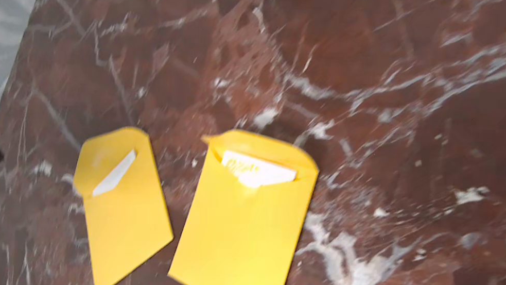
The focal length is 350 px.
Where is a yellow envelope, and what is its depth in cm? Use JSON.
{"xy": [118, 183], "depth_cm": 35.7}
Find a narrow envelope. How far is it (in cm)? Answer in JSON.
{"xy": [234, 254], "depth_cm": 26.6}
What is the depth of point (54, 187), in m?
0.427
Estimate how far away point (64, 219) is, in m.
0.401
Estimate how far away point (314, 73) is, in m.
0.267
